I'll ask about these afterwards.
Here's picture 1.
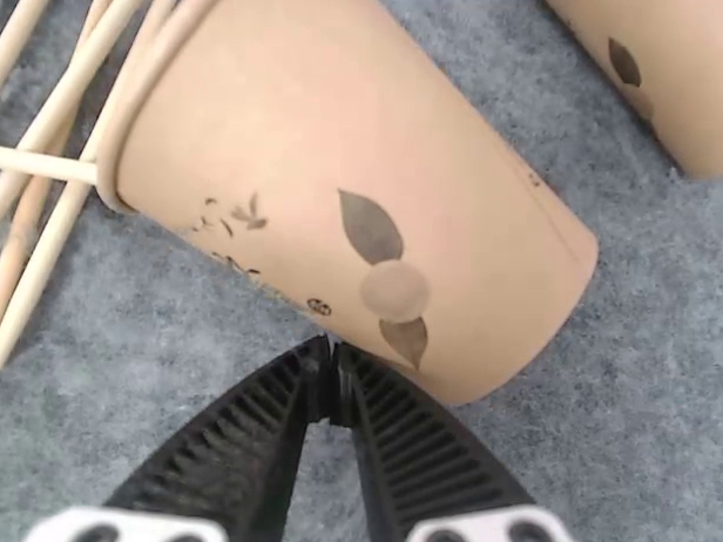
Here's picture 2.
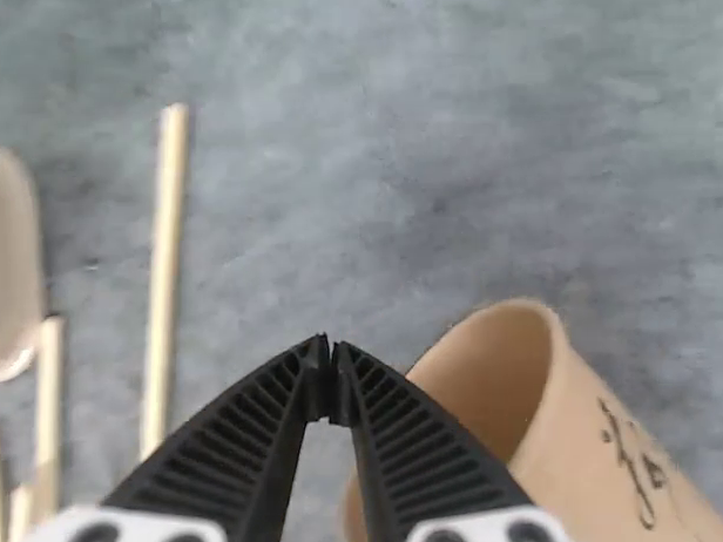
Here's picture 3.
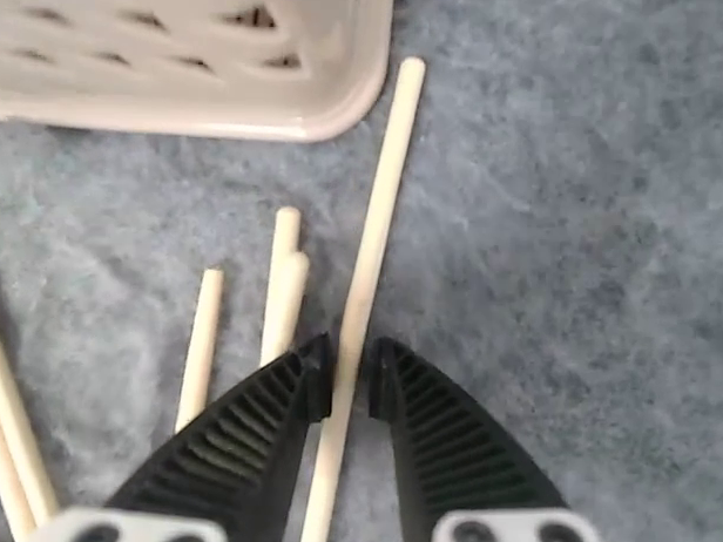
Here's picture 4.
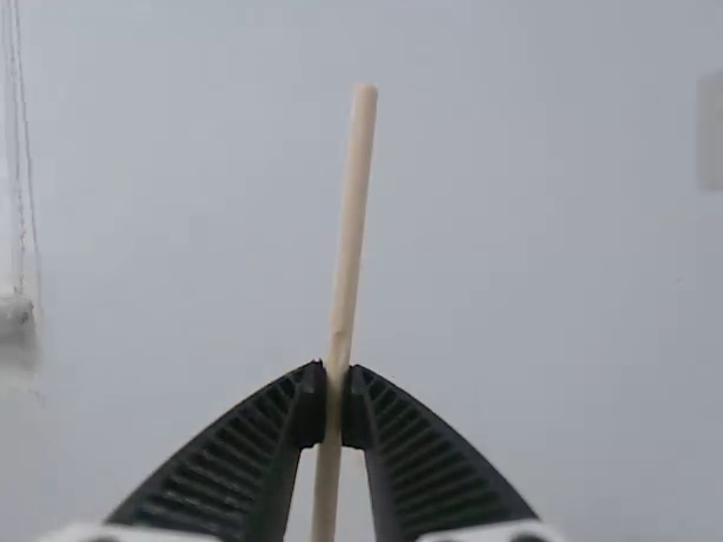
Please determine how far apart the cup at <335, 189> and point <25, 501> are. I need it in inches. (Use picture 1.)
4.4
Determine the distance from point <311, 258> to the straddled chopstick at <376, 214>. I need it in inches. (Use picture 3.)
0.7
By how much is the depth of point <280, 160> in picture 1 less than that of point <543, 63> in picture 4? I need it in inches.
7.9
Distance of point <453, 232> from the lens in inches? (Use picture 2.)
6.4
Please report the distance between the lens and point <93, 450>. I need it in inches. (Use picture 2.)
6.7
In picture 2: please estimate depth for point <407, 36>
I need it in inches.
6.3
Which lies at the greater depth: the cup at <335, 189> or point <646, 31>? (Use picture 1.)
point <646, 31>
